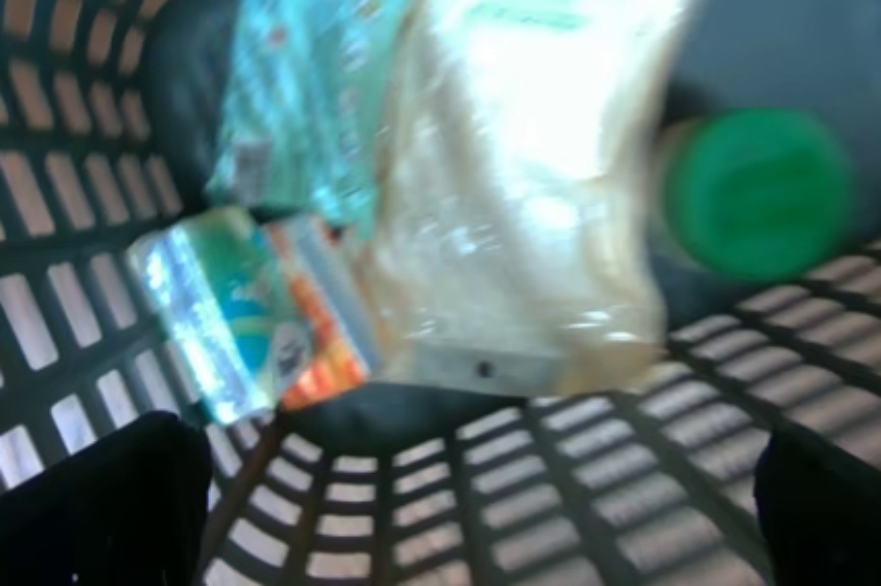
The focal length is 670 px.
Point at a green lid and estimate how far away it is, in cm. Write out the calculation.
Location: (756, 180)
Edge pixels: (663, 194), (851, 194)
Apparent span = 851 - 663 = 188 px
True span: about 6.7 cm
Distance = focal length * true span / apparent span = 670 * 6.7 / 188 = 23.9 cm
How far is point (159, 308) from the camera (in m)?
0.253
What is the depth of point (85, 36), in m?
0.241
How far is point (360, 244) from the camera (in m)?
0.295
